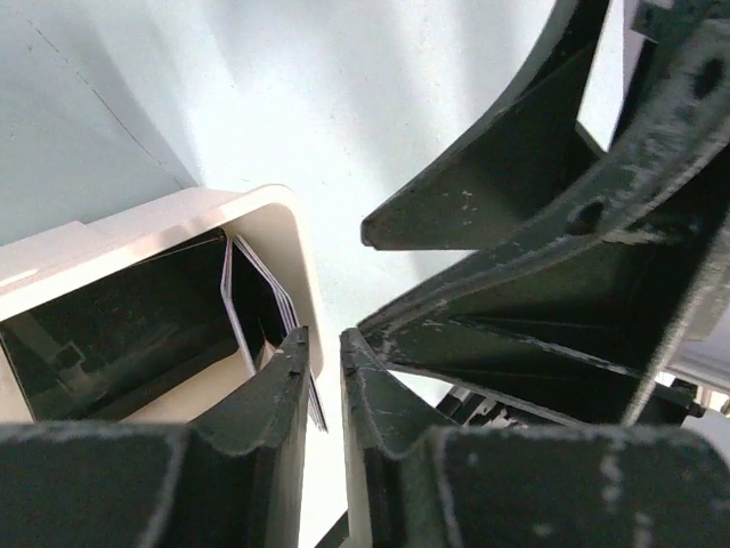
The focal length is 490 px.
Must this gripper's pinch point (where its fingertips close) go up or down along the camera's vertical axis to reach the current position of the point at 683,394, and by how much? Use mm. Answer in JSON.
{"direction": "down", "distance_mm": 74}

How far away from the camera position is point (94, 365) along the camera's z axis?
0.675ft

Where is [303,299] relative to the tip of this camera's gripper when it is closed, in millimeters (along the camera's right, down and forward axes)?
(-14, -8, 57)

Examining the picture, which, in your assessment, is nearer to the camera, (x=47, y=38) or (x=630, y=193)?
(x=630, y=193)

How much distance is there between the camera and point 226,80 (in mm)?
216

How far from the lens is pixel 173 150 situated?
0.208 m

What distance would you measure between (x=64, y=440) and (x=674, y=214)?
117 millimetres

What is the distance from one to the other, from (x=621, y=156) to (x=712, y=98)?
19mm

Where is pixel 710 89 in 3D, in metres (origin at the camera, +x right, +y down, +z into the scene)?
(0.062, -0.033, 0.093)

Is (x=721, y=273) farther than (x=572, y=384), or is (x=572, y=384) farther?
(x=572, y=384)

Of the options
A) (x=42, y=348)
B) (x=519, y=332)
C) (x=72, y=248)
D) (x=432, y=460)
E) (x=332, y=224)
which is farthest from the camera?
(x=332, y=224)

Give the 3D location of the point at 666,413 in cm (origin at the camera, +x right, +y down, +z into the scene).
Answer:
(22.6, 10.5, 38.4)

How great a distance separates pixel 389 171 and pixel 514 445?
0.918 ft

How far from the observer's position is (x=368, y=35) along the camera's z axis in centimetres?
26.5

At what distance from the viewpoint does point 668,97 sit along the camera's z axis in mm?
101

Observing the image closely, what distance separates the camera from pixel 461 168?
7.44 inches

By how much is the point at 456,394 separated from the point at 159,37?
35.5 centimetres

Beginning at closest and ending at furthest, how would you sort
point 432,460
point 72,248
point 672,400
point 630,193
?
point 432,460 → point 630,193 → point 72,248 → point 672,400

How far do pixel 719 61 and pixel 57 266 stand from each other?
0.541 feet

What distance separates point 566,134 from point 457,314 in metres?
0.089

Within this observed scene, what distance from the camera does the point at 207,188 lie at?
0.221 metres

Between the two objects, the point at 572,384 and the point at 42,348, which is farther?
the point at 42,348

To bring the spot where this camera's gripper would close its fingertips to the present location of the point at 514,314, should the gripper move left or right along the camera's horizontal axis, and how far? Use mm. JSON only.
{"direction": "right", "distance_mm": 52}

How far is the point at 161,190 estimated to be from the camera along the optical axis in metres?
0.209

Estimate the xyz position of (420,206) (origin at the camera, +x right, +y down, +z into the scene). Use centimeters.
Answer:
(2.2, -2.7, 19.9)

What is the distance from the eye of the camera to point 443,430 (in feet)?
0.118

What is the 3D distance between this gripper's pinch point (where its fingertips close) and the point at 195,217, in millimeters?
59
